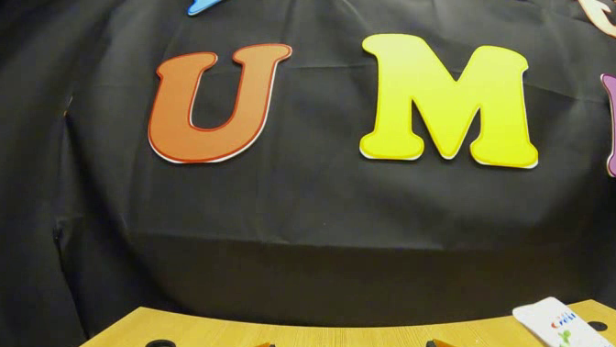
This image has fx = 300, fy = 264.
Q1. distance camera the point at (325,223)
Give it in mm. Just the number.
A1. 470

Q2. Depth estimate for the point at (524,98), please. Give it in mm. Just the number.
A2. 465

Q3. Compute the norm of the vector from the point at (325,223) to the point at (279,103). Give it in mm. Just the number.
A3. 264

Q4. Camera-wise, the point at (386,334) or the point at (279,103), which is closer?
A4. point at (386,334)

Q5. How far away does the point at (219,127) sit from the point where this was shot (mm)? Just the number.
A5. 536

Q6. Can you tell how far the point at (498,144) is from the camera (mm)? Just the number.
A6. 460

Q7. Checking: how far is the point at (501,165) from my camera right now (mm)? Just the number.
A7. 452

